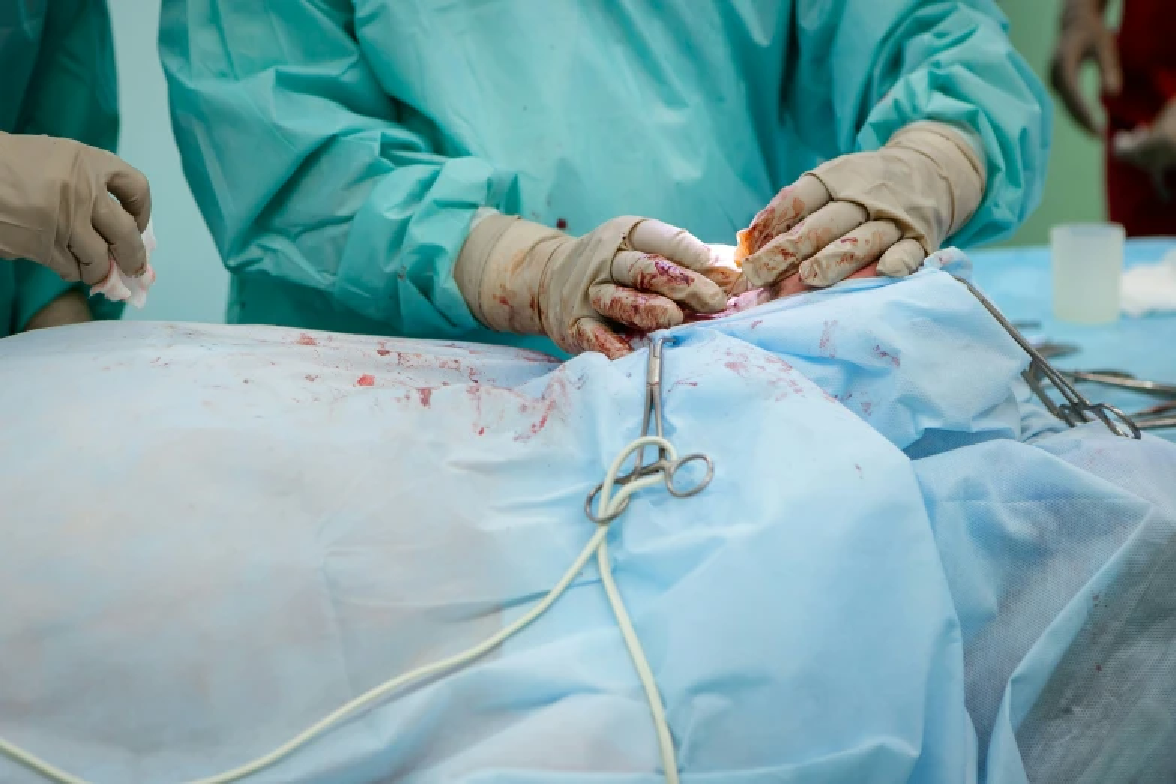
Which sits in front relative to the camera, the clear plastic cup or point 775,9? -> Point 775,9
Camera distance of the beige surgical glove near 583,280 (cm)? -> About 113 centimeters
what is distance of the metal forceps near 663,457 to the camera
I need it in cm. -> About 95 centimeters
How far from the camera would you say point 835,615 is (cm)? -> About 87 centimeters
